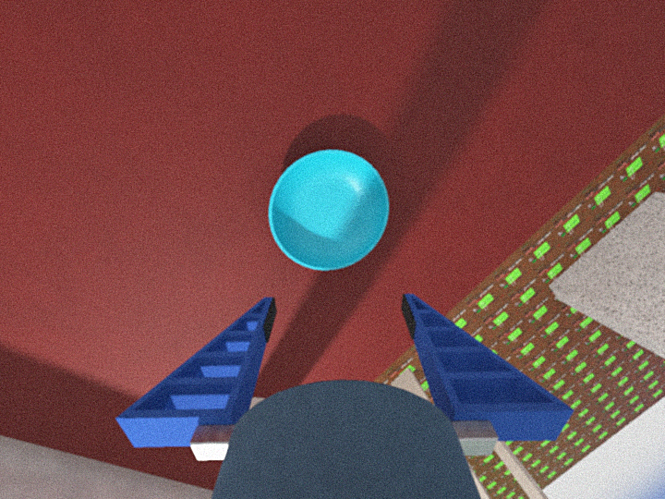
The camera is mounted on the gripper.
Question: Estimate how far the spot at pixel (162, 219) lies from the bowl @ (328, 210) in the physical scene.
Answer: 18.0 cm

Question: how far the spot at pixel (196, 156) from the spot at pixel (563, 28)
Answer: 43.1 cm

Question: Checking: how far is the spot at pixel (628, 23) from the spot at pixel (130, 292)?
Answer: 66.4 cm

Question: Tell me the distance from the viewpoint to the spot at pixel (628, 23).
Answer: 32.2 cm

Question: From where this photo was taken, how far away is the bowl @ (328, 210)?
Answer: 32.1 cm

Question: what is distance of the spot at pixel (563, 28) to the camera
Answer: 30.7 cm

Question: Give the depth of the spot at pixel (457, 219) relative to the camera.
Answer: 37.1 cm

